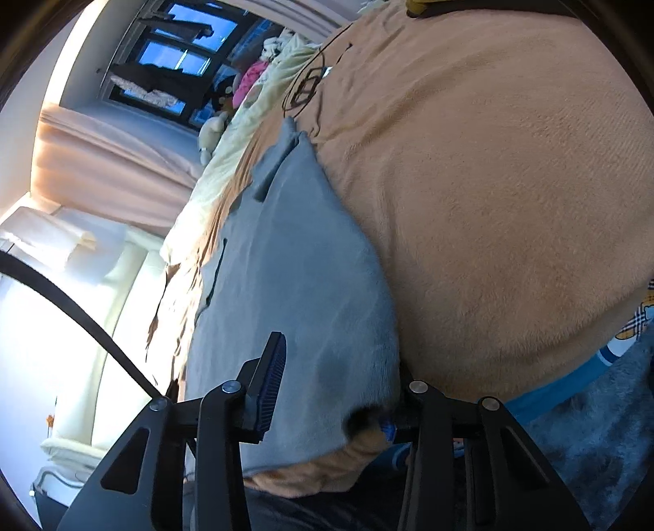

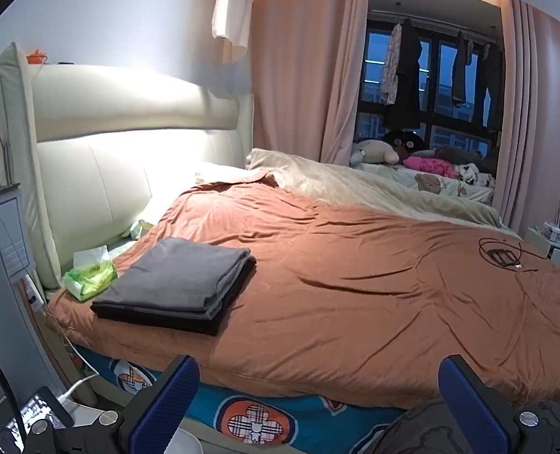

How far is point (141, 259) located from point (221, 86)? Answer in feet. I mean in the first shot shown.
Around 4.8 ft, point to point.
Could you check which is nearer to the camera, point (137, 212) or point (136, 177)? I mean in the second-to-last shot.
Point (136, 177) is closer to the camera.
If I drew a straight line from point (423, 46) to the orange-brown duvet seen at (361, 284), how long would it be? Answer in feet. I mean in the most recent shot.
I get 9.3 ft.
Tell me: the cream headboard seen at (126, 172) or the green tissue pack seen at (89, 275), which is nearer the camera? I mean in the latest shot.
Going with the green tissue pack.
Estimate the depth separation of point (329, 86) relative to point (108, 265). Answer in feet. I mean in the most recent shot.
About 3.8 ft.
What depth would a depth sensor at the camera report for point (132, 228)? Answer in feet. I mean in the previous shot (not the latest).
5.3 ft, roughly.
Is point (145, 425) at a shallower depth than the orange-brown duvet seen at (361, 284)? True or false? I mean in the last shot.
true
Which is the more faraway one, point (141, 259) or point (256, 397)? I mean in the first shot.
Point (141, 259) sits farther back.
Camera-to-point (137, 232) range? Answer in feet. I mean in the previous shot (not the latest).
Maybe 5.3 ft.
